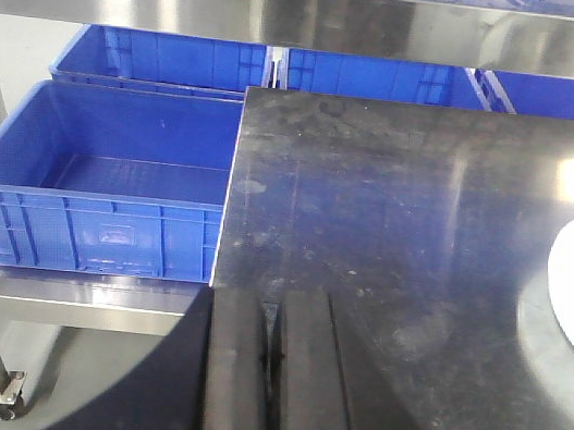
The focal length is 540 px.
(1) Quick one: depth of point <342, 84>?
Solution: Approx. 130.5 cm.
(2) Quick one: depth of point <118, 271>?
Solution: Approx. 87.4 cm.
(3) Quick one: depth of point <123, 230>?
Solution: Approx. 81.0 cm.
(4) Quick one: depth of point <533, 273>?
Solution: Approx. 39.2 cm.
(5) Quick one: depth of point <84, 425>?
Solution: Approx. 6.8 cm.
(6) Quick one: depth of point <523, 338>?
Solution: Approx. 34.7 cm.
